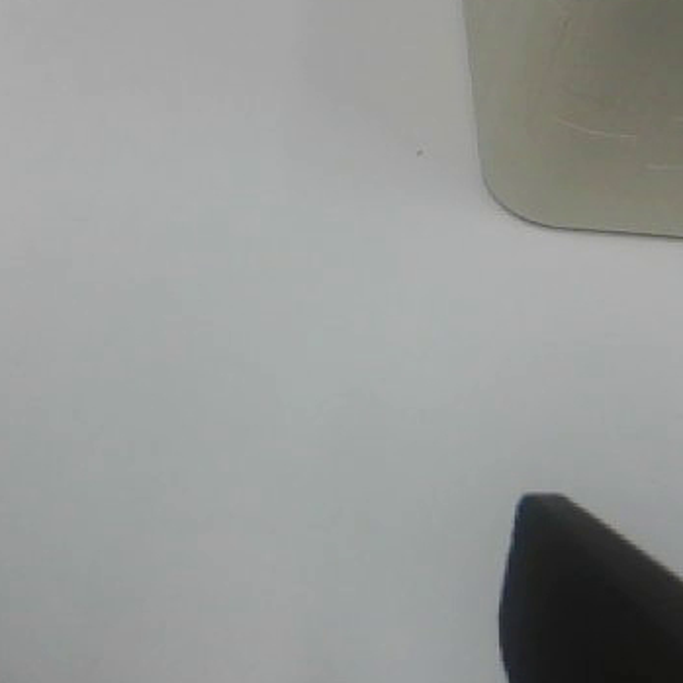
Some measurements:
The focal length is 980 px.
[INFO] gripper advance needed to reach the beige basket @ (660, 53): 23.2 cm
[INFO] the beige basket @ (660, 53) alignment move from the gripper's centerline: 14.8 cm to the right; 3.6 cm up
